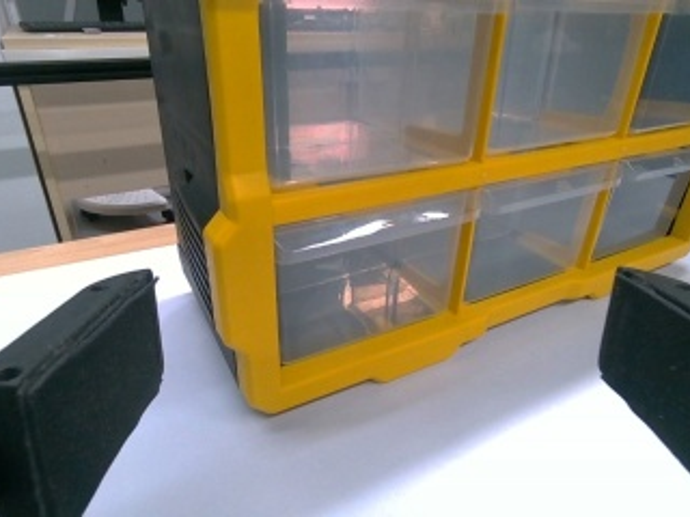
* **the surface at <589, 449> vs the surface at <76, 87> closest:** The surface at <589, 449>.
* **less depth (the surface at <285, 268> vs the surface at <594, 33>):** The surface at <285, 268>.
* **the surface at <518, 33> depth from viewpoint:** 228 mm.
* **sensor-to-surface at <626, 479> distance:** 220 mm.
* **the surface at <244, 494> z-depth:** 205 mm.
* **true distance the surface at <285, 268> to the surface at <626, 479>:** 186 mm.
